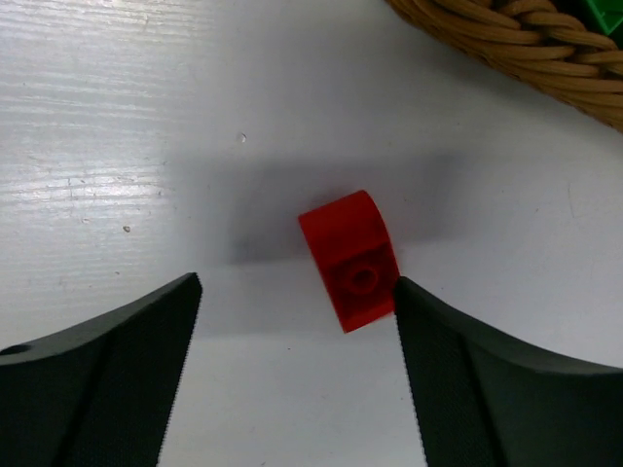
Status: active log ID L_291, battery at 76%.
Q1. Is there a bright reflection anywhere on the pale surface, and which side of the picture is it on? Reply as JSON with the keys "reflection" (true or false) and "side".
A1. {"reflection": true, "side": "left"}

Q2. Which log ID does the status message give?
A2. The log ID is L_291.

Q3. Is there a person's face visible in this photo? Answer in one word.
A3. No

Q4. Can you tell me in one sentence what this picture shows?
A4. A small red toy brick lies on a pale, lightly marked surface between two dark gripper fingers, with part of a brown woven basket in the top right corner.

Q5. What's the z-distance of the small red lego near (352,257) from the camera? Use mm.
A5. 154 millimeters

